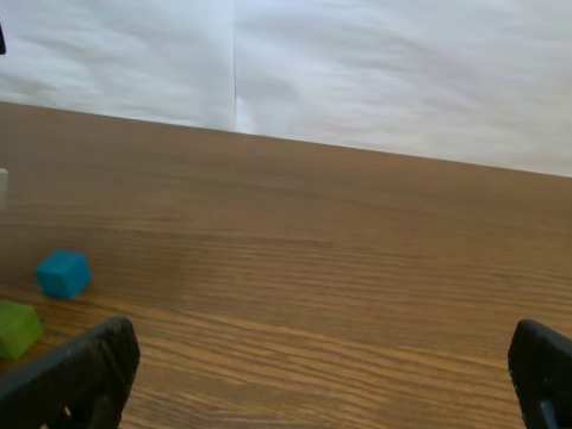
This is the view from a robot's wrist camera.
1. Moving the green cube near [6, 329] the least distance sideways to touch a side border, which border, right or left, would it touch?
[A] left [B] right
A
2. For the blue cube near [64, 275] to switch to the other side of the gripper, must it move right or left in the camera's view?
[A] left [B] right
B
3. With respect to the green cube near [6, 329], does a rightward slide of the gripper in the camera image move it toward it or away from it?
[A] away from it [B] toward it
A
